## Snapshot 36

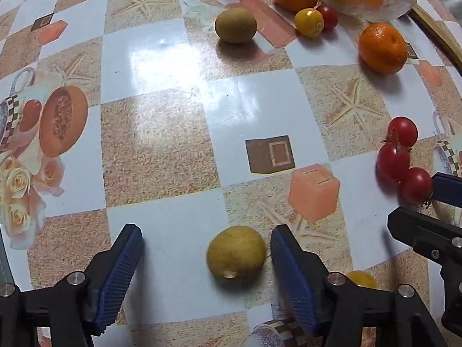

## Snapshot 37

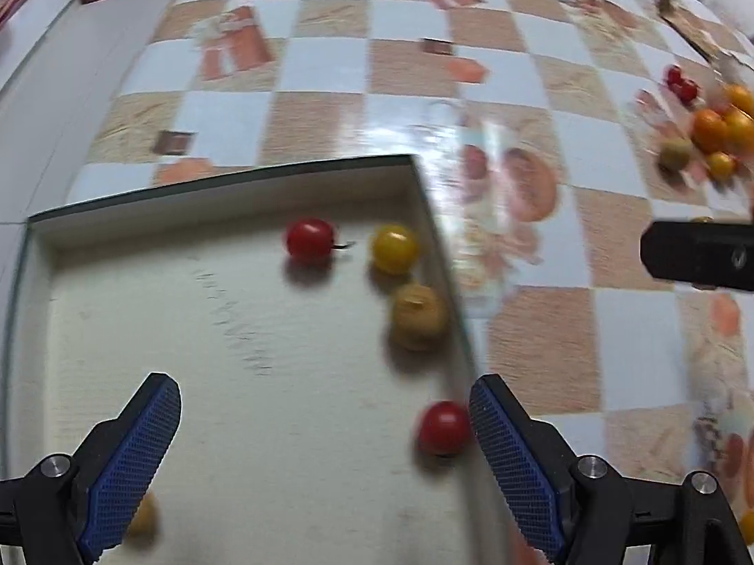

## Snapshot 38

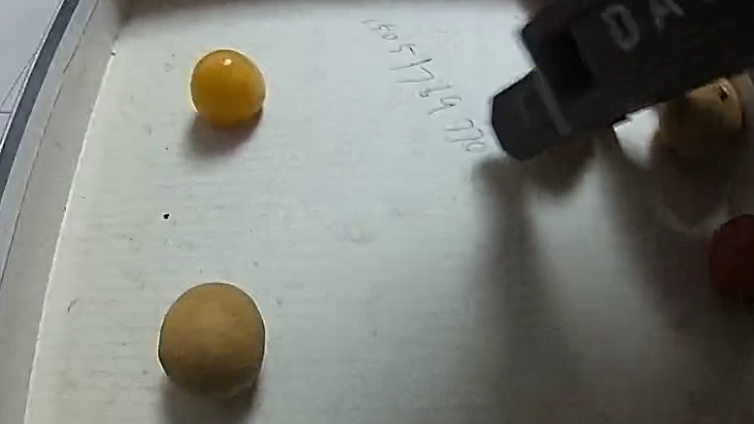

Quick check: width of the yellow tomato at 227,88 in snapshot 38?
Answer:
The yellow tomato at 227,88 in snapshot 38: about 0.8 inches.
